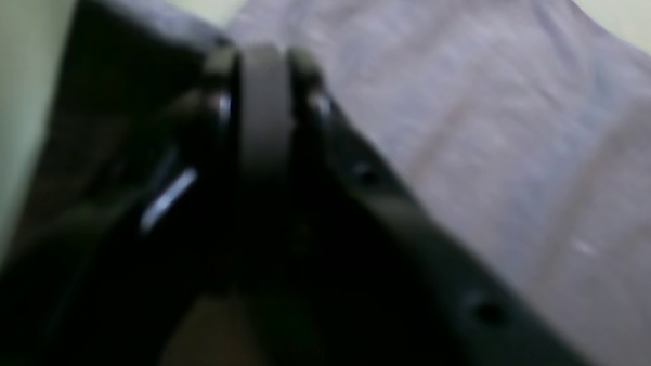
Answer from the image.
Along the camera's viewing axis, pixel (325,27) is 297 mm out.
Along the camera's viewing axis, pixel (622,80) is 393 mm out.
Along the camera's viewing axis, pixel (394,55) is 313 mm out.
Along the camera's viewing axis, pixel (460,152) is 314 mm out.
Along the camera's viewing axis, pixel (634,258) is 351 mm out.
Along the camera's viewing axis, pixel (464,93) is 327 mm out.
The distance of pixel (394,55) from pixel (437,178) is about 68 mm.
